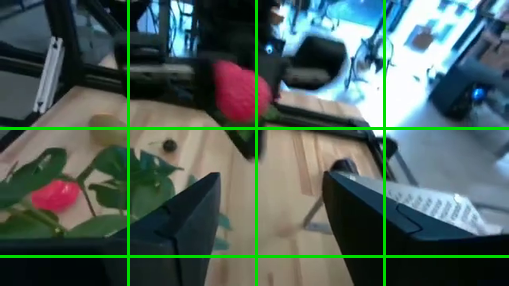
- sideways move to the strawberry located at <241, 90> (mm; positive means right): -18
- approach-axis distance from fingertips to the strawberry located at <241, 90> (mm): 55
